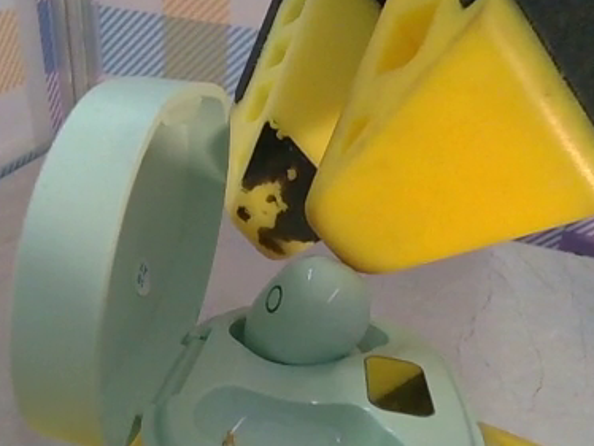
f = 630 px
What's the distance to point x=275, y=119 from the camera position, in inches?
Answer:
It's about 5 inches away.
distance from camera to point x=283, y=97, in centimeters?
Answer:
It's 12 centimeters away.
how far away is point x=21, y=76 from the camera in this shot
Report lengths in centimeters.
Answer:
76 centimeters from the camera.
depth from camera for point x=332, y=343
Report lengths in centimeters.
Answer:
Close to 9 centimeters.
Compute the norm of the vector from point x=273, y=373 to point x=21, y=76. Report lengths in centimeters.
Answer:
I get 78 centimeters.
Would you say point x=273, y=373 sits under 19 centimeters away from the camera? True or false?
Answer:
true
